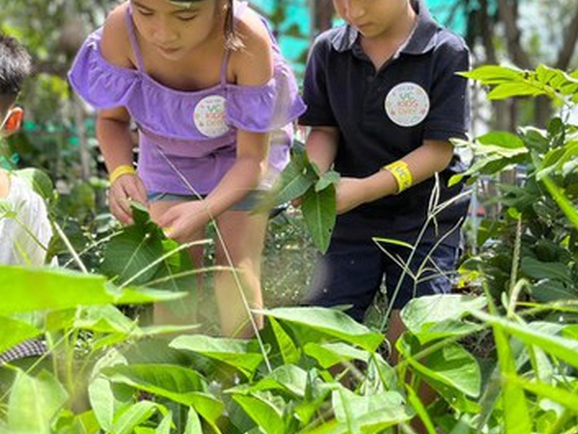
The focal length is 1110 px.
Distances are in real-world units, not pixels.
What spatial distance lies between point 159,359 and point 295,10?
545 cm

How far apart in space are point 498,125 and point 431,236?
12.3 ft

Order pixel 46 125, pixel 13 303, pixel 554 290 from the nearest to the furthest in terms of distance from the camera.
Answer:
1. pixel 13 303
2. pixel 554 290
3. pixel 46 125

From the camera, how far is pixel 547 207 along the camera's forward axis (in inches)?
41.8

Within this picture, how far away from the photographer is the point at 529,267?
100 cm

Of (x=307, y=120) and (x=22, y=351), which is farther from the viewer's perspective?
(x=307, y=120)

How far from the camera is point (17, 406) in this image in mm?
406

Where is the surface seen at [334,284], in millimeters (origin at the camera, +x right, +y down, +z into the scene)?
(86, 126, 2080)

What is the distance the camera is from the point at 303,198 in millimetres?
977

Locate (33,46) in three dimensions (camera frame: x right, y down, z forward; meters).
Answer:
(-1.19, -0.79, 5.24)

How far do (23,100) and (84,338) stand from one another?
410 cm

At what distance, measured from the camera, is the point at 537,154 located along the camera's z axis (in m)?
1.03

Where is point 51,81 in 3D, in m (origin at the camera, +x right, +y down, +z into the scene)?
(-1.15, -0.66, 5.44)

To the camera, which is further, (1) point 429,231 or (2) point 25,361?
(1) point 429,231

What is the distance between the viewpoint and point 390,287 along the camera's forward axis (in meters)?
2.10

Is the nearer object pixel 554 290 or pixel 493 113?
pixel 554 290

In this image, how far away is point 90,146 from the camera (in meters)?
4.08

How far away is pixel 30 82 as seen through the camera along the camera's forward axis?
4.89 metres

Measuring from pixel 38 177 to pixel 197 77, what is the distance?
0.75m

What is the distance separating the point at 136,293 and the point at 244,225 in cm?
154

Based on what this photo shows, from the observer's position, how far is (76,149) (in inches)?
165

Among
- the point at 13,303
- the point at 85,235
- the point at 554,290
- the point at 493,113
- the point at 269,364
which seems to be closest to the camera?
the point at 13,303

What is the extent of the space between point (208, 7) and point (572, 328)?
1332 mm
